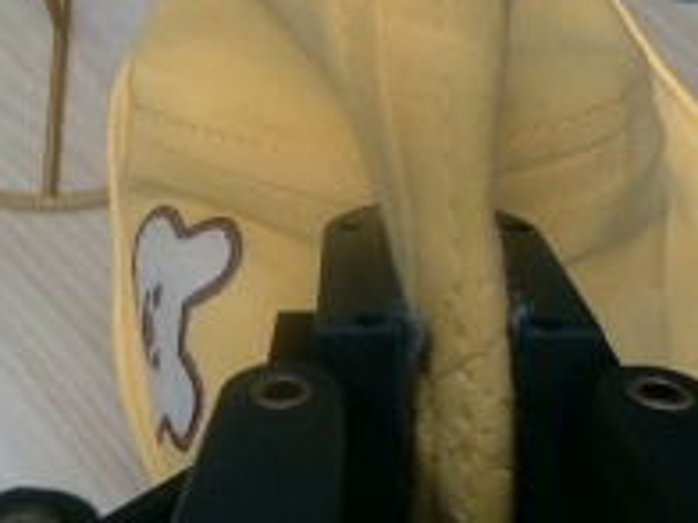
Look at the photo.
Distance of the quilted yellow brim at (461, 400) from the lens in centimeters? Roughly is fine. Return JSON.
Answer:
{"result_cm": 8}
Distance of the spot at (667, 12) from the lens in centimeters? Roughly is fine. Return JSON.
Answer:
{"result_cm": 35}
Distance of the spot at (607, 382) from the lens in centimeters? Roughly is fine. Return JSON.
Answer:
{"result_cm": 7}
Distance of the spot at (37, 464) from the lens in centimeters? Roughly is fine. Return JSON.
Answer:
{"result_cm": 26}
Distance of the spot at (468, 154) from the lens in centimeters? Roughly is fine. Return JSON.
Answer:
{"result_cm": 8}
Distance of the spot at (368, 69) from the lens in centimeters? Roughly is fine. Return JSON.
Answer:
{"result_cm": 9}
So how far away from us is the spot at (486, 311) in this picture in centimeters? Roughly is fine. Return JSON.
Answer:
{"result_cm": 8}
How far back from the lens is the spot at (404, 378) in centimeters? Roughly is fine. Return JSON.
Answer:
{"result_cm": 8}
